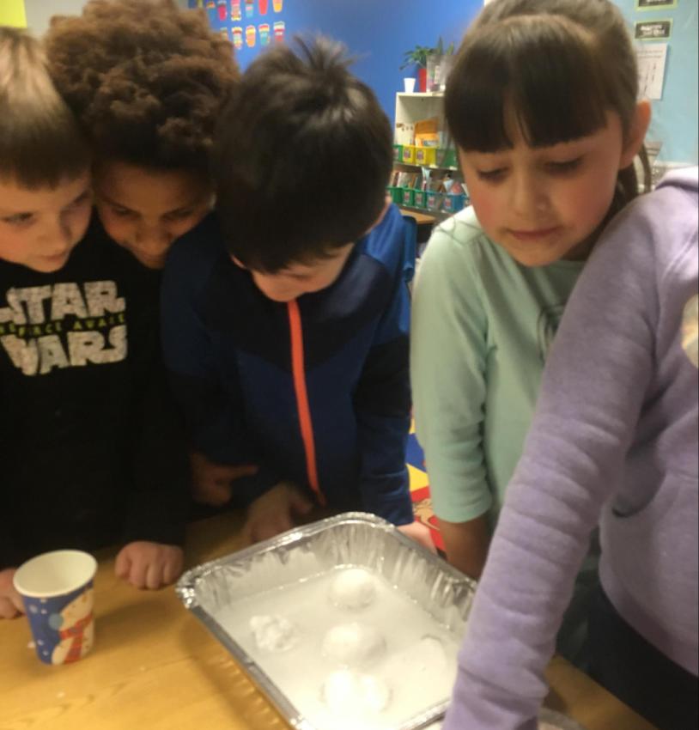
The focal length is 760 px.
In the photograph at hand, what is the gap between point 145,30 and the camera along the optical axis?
84cm

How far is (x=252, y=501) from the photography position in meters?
1.01

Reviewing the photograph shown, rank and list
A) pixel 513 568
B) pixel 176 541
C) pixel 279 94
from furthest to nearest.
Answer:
pixel 176 541 > pixel 279 94 > pixel 513 568

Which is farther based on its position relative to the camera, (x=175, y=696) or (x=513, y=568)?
(x=175, y=696)

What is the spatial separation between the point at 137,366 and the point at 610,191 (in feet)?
2.10

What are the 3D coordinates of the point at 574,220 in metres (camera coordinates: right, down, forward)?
(0.18, -0.12, 0.62)

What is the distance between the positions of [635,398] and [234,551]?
0.60 m

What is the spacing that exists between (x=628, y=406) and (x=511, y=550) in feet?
0.41

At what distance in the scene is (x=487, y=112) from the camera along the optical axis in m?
0.59

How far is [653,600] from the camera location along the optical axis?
0.58 metres

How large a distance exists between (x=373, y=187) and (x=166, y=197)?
244mm

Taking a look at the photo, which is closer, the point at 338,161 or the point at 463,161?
the point at 463,161

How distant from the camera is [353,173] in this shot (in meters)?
0.78

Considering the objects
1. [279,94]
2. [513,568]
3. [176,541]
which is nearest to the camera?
[513,568]

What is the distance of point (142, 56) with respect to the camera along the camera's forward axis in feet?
2.70

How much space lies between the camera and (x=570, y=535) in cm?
51

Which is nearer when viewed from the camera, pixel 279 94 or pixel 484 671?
pixel 484 671

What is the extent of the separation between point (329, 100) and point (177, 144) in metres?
0.17

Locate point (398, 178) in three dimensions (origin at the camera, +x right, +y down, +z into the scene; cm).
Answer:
(30, -115, 466)

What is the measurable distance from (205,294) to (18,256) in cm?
21

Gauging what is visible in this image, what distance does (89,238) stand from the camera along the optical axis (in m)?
0.93

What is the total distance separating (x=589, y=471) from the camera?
0.50 metres

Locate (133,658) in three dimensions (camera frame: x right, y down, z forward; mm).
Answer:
(-218, 296, 764)
